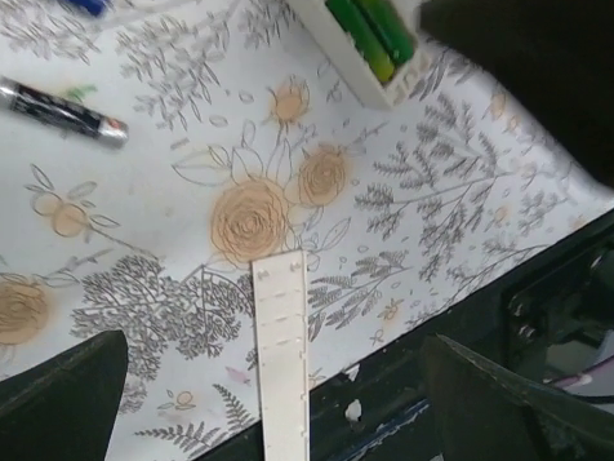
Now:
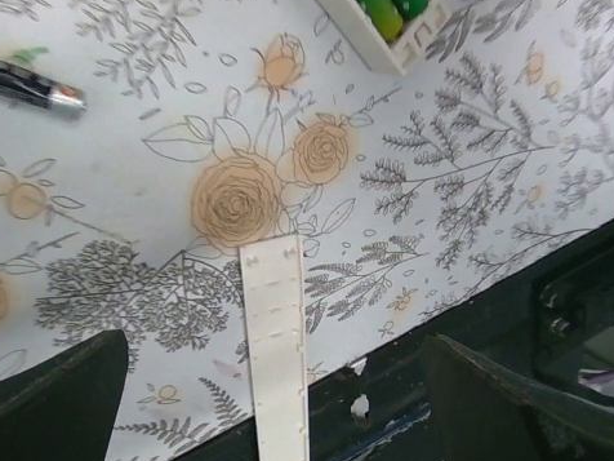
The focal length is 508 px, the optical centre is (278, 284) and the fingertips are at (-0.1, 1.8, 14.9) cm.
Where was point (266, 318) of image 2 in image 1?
[274, 327]
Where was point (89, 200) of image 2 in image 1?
[124, 220]
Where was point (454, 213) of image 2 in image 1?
[434, 231]
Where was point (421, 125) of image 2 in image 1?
[405, 154]
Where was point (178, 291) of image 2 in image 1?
[197, 302]
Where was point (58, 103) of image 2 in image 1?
[107, 134]
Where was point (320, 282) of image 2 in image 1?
[320, 293]
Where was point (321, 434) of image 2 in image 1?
[320, 437]
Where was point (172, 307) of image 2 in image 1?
[191, 318]
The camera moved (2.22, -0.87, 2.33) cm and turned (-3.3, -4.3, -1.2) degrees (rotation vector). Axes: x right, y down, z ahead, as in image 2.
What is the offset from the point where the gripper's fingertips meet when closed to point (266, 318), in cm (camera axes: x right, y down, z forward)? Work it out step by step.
Match in image 1: (274, 327)
Lens distortion: small
Without the rotation = (274, 327) rotated by (3.3, 4.3, 1.2) degrees = (312, 298)
Shift in x = 312 - 266 = 46 px
Pixels from centre = 312 - 278 = 34 px
Depth = (focal length * move right - pixels from centre * move ahead) / shift = (508 * 2.22 - 34 * 2.33) / 46 = (1127.76 - 79.22) / 46 = 1048.54 / 46 = 22.8 cm
Right of the camera = (x - centre x) * depth / focal length = (266 - 278) * 22.8 / 508 = -0.5 cm
Down from the camera = (y - centre y) * depth / focal length = (318 - 284) * 22.8 / 508 = 1.5 cm
From the fingertips = (right, down, depth) - fingertips = (-0.5, 1.5, 22.8) - (-0.1, 1.8, 14.9) = (-0.4, -0.3, 7.9) cm
Between the fingers? no
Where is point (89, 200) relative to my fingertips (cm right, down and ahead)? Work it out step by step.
Match in image 1: (124, 220)
Lens distortion: small
Without the rotation = (124, 220) rotated by (3.3, 4.3, 1.2) degrees = (165, 189)
Shift in x = 165 - 89 = 76 px
Pixels from centre = 165 - 278 = -113 px
Depth = (focal length * move right - pixels from centre * move ahead) / shift = (508 * 2.22 - (-113) * 2.33) / 76 = (1127.76 - (-263.29)) / 76 = 1391.05 / 76 = 18.3 cm
Right of the camera = (x - centre x) * depth / focal length = (89 - 278) * 18.3 / 508 = -6.8 cm
Down from the camera = (y - centre y) * depth / focal length = (200 - 284) * 18.3 / 508 = -3.0 cm
From the fingertips = (right, down, depth) - fingertips = (-6.8, -3.0, 18.3) - (-0.1, 1.8, 14.9) = (-6.7, -4.8, 3.4) cm
Between the fingers? no
